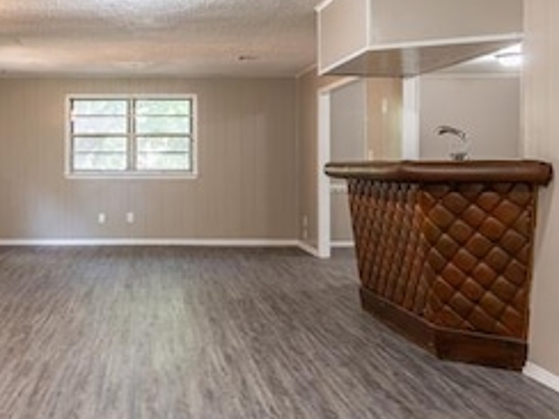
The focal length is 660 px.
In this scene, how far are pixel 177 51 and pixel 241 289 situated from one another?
2580 mm

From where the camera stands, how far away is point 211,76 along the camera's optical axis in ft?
28.7

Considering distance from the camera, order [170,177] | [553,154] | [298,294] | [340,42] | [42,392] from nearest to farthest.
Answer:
[42,392]
[553,154]
[340,42]
[298,294]
[170,177]

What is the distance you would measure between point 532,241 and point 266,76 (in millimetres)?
5658

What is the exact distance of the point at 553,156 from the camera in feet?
12.4

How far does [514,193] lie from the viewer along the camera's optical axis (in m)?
3.82

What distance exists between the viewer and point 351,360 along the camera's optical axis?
158 inches

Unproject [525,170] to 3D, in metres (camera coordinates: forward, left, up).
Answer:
(3.72, -1.20, 0.21)

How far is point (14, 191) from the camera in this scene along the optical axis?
8.41 m

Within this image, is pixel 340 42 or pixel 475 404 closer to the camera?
pixel 475 404

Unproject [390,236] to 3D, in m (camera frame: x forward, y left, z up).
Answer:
(4.49, -0.65, -0.16)

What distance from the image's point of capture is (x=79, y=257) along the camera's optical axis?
752cm

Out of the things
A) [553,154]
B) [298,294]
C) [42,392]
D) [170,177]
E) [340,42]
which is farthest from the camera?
[170,177]

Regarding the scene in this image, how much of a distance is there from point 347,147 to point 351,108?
51 cm

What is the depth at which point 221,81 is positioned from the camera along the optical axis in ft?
29.1

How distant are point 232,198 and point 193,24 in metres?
3.83

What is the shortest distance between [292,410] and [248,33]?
3754mm

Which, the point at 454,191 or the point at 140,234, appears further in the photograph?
the point at 140,234

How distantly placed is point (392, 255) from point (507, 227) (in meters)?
0.84

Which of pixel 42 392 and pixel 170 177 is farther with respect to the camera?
pixel 170 177

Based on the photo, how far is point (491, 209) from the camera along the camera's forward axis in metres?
3.85

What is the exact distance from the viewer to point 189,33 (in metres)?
5.80

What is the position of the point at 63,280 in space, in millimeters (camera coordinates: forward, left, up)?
(6085, 2096, -688)
